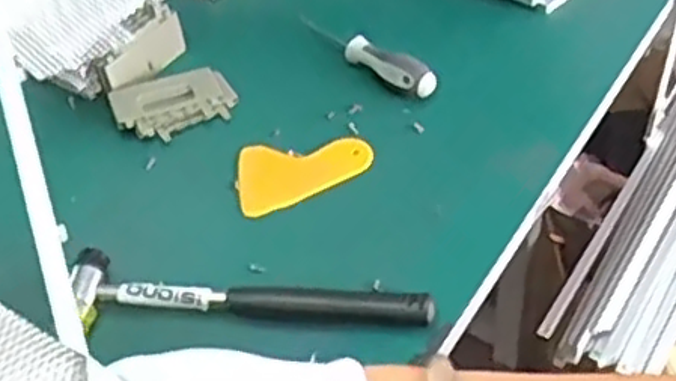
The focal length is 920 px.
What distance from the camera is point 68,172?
0.699 meters

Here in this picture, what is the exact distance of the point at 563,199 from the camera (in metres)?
1.261

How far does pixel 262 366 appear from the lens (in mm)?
460

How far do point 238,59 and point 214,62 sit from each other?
0.021m

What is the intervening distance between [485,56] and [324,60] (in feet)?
0.445

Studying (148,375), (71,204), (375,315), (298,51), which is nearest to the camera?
(148,375)

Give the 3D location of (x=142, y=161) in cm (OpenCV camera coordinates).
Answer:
(-15.1, -2.2, 70.8)

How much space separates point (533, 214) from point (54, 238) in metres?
0.341

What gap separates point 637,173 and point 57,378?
0.658 m

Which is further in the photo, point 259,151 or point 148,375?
point 259,151

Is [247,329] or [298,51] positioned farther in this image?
[298,51]

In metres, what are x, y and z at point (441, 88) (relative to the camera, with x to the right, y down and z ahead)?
(0.083, -0.082, 0.729)

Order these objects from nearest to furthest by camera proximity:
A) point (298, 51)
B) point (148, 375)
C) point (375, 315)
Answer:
1. point (148, 375)
2. point (375, 315)
3. point (298, 51)

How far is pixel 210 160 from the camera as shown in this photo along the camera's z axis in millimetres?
707

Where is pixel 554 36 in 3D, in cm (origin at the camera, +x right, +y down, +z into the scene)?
(19.0, -13.5, 79.8)

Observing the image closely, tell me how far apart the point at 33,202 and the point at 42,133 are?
244 mm

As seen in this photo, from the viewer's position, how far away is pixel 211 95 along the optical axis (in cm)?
73.2

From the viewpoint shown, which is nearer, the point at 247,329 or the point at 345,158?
the point at 247,329

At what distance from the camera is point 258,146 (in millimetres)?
703

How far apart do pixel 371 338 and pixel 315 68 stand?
269mm

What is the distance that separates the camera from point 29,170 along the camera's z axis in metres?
0.503

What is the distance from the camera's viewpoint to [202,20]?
32.11 inches

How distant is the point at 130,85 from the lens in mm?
752
